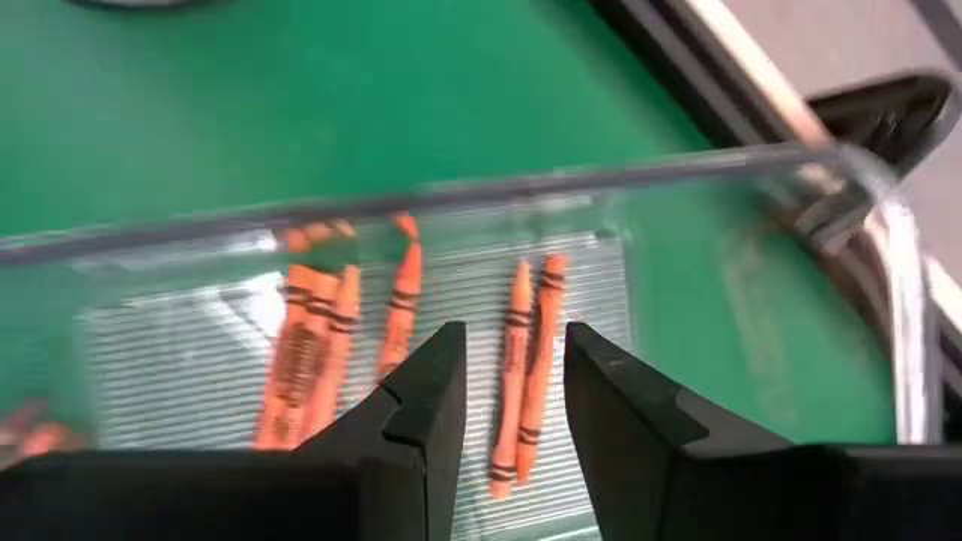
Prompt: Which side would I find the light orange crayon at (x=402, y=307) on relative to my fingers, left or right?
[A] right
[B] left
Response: B

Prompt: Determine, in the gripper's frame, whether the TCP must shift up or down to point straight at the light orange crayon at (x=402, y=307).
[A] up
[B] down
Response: B

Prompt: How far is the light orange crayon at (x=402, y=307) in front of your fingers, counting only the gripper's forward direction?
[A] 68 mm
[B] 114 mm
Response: A

